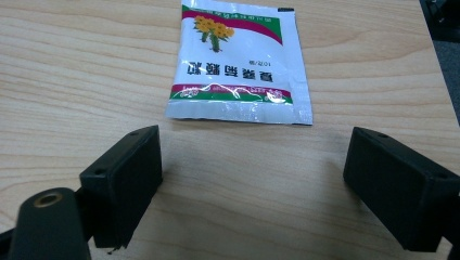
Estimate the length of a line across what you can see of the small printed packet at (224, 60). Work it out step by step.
Real span ≈ 6.9 cm
Edge pixels: (178, 58), (303, 65)
Apparent span = √((303 − 178)² + (65 − 58)²) = 125 px
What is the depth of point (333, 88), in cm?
12.5
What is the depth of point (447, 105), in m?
0.12
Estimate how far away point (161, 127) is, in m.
0.11
